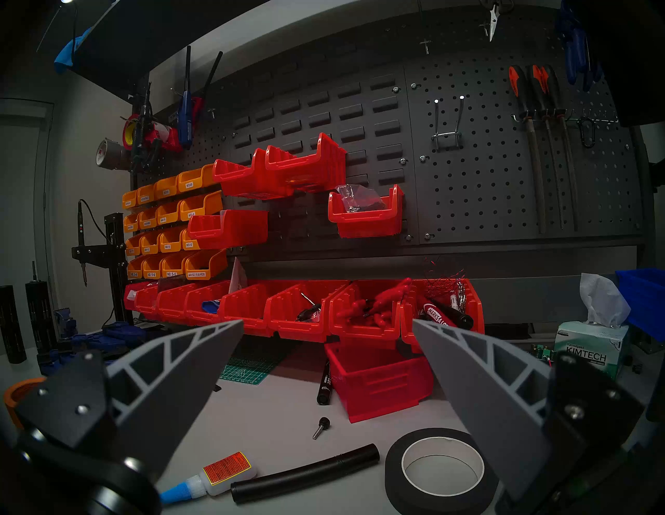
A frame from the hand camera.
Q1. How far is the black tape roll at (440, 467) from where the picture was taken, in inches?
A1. Around 8.9 in.

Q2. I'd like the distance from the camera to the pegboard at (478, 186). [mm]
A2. Around 444 mm.

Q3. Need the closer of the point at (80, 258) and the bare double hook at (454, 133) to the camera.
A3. The bare double hook at (454, 133).

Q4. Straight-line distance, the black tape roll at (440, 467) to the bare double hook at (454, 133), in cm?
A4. Around 51.7 cm.

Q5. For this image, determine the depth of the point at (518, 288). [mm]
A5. Around 402 mm.

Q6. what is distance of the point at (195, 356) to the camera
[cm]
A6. Around 7.7 cm.

